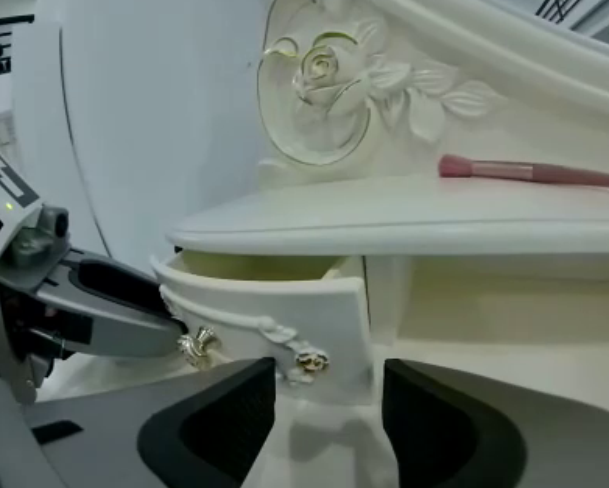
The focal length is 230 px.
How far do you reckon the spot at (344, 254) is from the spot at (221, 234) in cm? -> Approximately 7.0 cm.
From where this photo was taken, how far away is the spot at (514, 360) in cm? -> Approximately 9.9 cm.
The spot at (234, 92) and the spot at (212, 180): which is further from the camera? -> The spot at (212, 180).
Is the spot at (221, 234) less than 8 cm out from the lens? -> No.
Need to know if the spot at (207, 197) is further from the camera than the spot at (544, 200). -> Yes.
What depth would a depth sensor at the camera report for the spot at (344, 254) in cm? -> Approximately 9.2 cm.
